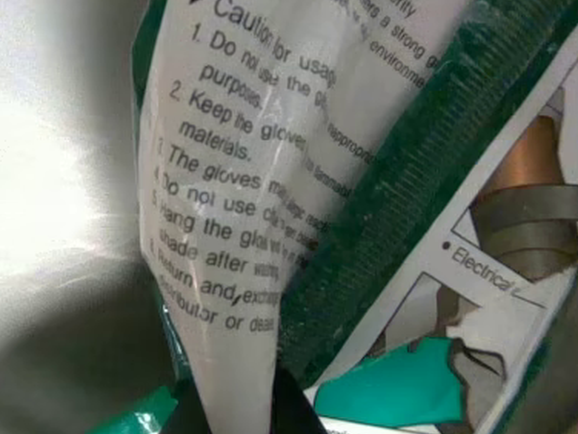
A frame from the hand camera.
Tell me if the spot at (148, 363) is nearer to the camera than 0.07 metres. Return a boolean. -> False
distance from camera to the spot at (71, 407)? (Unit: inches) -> 5.5 inches.
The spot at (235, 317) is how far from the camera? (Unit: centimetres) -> 7.3 centimetres.
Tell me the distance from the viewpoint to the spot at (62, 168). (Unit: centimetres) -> 11.9 centimetres.
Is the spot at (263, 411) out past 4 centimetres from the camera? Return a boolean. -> True
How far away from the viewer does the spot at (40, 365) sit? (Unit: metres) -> 0.133 metres.
